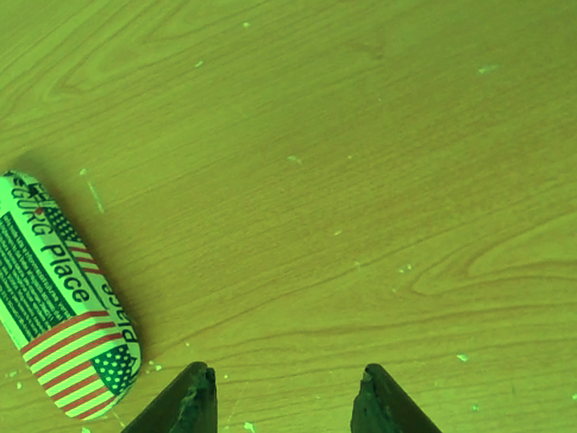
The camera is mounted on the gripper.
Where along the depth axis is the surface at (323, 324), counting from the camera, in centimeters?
approximately 23.9 centimetres
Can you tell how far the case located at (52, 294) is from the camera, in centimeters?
approximately 24.6 centimetres
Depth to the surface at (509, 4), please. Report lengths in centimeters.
approximately 22.5 centimetres
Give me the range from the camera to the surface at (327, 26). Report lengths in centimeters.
approximately 25.3 centimetres
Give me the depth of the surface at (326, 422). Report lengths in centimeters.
approximately 23.3 centimetres
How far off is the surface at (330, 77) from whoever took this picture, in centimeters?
approximately 25.0 centimetres
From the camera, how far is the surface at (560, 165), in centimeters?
approximately 21.2 centimetres
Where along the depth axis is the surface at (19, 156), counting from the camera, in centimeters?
approximately 31.5 centimetres
